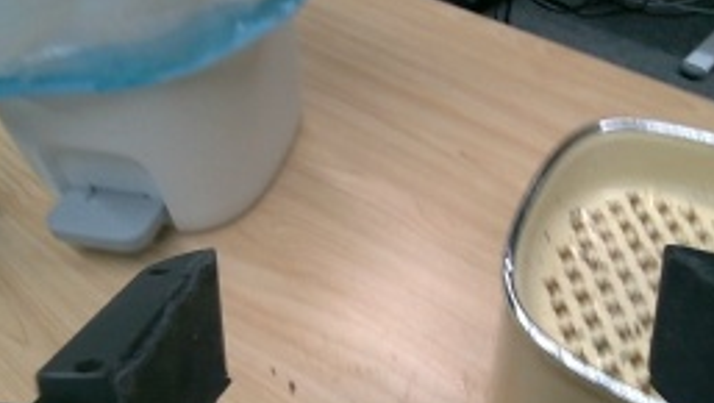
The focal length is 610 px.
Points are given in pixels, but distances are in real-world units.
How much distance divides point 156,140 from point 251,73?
0.066m

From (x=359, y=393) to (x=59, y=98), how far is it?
0.219 meters

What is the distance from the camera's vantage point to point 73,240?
373mm

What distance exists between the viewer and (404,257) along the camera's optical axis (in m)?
0.385

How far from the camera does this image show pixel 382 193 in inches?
16.80

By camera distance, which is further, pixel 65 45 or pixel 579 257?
pixel 65 45

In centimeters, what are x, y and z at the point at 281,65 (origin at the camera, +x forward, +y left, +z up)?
(40.1, 4.8, 8.8)

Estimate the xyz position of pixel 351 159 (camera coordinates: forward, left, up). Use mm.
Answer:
(453, 3, 30)

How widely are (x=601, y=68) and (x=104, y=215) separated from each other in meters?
0.418

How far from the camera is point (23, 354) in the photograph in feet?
1.135

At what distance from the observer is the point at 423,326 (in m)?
0.348

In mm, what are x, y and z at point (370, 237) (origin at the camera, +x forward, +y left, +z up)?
(398, -10, -24)

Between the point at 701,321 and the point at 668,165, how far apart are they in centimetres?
20.9

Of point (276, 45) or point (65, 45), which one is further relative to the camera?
point (276, 45)

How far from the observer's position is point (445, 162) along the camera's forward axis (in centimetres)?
44.6

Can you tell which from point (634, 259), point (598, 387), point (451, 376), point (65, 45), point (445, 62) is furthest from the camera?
point (445, 62)

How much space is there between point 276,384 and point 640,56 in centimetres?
171.0

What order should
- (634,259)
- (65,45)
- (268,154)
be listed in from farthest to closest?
1. (268,154)
2. (65,45)
3. (634,259)

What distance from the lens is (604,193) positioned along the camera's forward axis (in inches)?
10.62

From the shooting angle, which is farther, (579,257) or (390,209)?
(390,209)

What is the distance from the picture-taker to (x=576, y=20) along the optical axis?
186.0 centimetres

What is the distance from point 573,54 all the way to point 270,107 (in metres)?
0.300

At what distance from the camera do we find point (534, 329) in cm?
19.5
